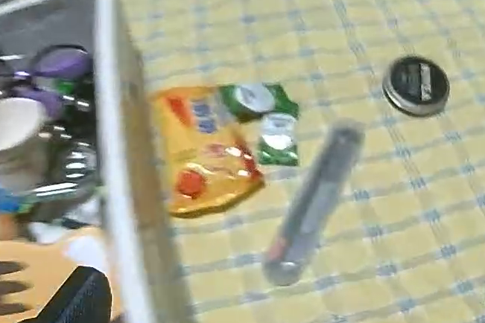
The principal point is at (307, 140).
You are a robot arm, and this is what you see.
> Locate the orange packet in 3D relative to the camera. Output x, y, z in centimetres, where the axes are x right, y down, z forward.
(-6.2, 2.4, 31.7)
